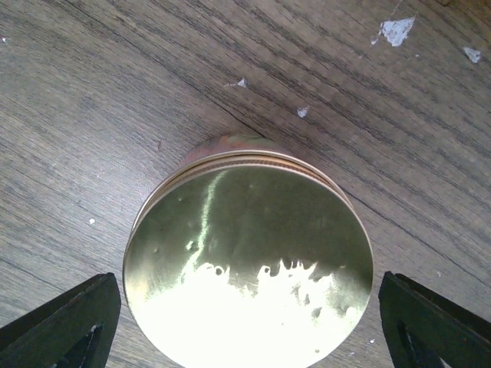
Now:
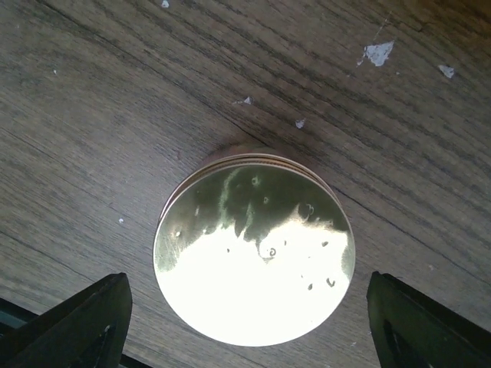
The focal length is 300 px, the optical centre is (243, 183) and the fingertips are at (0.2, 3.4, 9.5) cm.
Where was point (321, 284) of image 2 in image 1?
[330, 310]
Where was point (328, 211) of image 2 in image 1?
[345, 224]
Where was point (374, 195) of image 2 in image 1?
[382, 195]
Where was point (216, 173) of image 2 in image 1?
[204, 175]
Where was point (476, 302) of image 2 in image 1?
[484, 309]
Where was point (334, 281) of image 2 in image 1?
[346, 306]
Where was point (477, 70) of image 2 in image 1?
out of view
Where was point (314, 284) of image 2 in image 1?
[322, 310]
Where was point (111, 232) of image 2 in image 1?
[80, 234]
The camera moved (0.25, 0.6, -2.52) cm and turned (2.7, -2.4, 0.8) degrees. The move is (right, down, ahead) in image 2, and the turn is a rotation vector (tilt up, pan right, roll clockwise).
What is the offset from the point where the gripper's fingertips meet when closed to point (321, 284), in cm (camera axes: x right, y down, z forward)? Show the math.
Same point in image 1: (330, 310)
Lens distortion: small
With the camera's turn undone = (330, 310) rotated by (-2.7, 2.4, -0.8) degrees = (348, 328)
Disparity in y = 328 − 284 = 44 px
Pixels from centre = 328 − 183 = 145 px
Depth = (focal length × move down − pixels from centre × move ahead) / disparity = (300 × 0.6 − 145 × (-2.52)) / 44 = (180 − (-365.4)) / 44 = 545.4 / 44 = 12.4 cm
Right of the camera = (x − centre x) × depth / focal length = (321 − 243) × 12.4 / 300 = 3.2 cm
Down from the camera = (y − centre y) × depth / focal length = (284 − 183) × 12.4 / 300 = 4.2 cm
From the fingertips = (right, down, depth) − fingertips = (3.2, 4.2, 12.4) − (0.2, 3.4, 9.5) = (3.0, 0.8, 2.9) cm
Between the fingers? no
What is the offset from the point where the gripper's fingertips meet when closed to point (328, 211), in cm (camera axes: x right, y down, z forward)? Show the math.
Same point in image 1: (345, 224)
Lens distortion: small
With the camera's turn undone = (345, 224) rotated by (-2.7, 2.4, -0.8) degrees = (361, 238)
Disparity in x = 361 − 328 = 33 px
Pixels from centre = 361 − 243 = 118 px
Depth = (focal length × move right − pixels from centre × move ahead) / disparity = (300 × 0.25 − 118 × (-2.52)) / 33 = (75 − (-297.36)) / 33 = 372.36 / 33 = 11.3 cm
Right of the camera = (x − centre x) × depth / focal length = (328 − 243) × 11.3 / 300 = 3.2 cm
Down from the camera = (y − centre y) × depth / focal length = (211 − 183) × 11.3 / 300 = 1.1 cm
From the fingertips = (right, down, depth) − fingertips = (3.2, 1.1, 11.3) − (0.2, 3.4, 9.5) = (3.0, -2.3, 1.8) cm
Between the fingers? no
